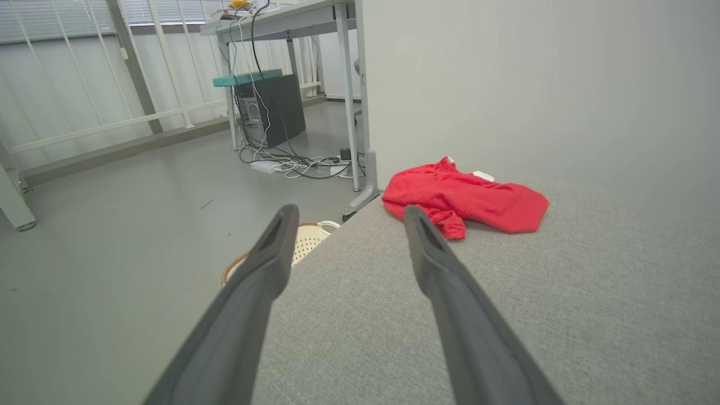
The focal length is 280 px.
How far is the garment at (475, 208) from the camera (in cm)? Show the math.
Real size ≈ 20.4 cm
Endpoints: (392, 177), (535, 231)
Apparent size = sqrt((535 - 392)^2 + (231 - 177)^2) = 153 px
Distance = focal length * real size / apparent size = 280 * 20.4 / 153 = 37.3 cm
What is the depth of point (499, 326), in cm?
6.1
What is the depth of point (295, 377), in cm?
20.7
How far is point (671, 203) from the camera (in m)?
0.350
